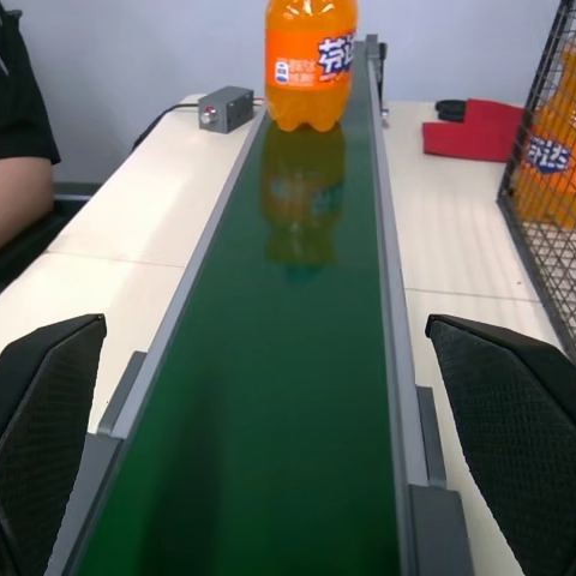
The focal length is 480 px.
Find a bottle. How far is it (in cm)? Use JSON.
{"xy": [310, 61], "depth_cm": 31.5}
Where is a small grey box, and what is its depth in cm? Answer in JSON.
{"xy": [226, 108], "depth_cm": 52.6}
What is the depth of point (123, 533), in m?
0.122
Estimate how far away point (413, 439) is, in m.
0.141
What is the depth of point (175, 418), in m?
0.152
